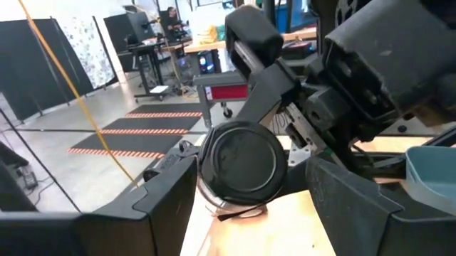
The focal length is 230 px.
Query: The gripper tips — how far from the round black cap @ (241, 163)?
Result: 0.008 meters
